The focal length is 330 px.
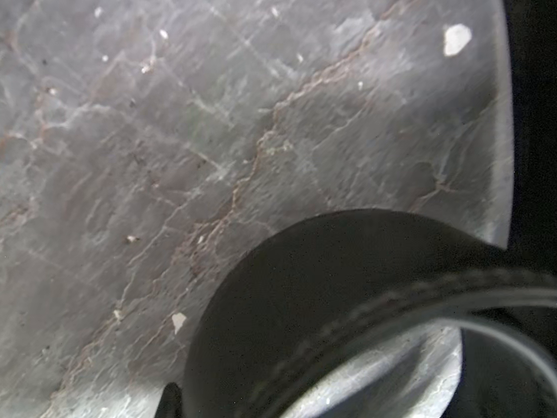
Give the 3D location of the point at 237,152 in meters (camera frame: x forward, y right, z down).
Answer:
(0.080, -0.010, -0.013)

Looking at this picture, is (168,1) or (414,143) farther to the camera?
(414,143)

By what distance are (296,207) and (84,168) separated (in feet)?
0.176

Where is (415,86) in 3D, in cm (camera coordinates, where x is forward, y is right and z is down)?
(9.5, 3.3, -2.9)

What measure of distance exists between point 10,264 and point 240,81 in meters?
0.066

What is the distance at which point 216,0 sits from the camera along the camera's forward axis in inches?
2.71

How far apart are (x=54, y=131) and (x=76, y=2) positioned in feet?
0.077

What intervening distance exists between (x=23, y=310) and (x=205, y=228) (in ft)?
0.160

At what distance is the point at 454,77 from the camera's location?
0.325 feet

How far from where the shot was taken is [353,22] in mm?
83

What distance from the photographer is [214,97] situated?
0.244 feet

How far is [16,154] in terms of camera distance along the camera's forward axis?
2.36 inches

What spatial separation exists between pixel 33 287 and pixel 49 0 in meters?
0.058

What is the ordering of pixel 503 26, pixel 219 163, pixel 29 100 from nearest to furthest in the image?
pixel 29 100
pixel 219 163
pixel 503 26

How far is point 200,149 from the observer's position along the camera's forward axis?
3.01 inches

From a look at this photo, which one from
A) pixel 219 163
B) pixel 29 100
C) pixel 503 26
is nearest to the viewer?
pixel 29 100

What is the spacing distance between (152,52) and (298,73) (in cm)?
3.3

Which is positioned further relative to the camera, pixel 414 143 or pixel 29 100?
pixel 414 143

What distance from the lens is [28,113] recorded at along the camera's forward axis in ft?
0.194

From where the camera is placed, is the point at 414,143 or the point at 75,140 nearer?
the point at 75,140

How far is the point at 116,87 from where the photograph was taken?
0.065 meters

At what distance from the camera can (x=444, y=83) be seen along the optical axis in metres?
0.098

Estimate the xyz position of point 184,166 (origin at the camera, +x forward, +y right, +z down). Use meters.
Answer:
(0.076, -0.022, -0.009)
